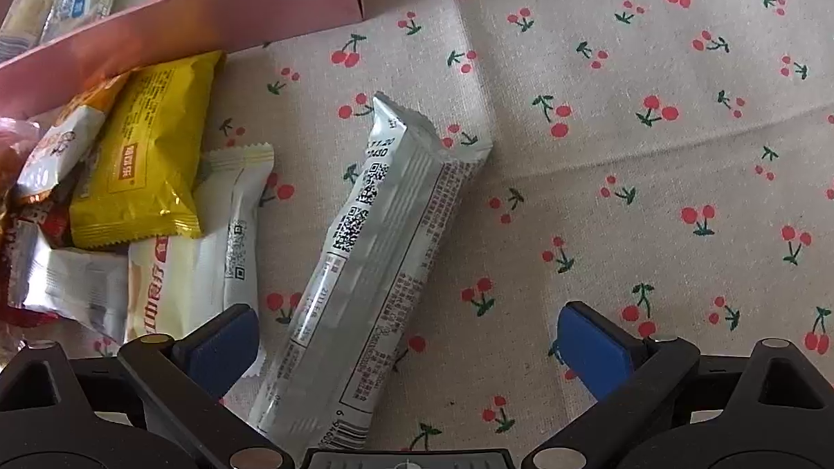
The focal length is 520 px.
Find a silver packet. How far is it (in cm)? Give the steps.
Pixel: (367, 262)
Opposite edges: (316, 265), (414, 307)
Size in pixels = sqrt((414 - 316)^2 + (307 - 265)^2) = 107 px
Real size ≈ 3.1 cm
Distance from the camera = focal length * real size / size in pixels = 520 * 3.1 / 107 = 15.1 cm
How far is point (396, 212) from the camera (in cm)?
15.1
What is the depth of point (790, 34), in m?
0.177
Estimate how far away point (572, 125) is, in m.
0.184
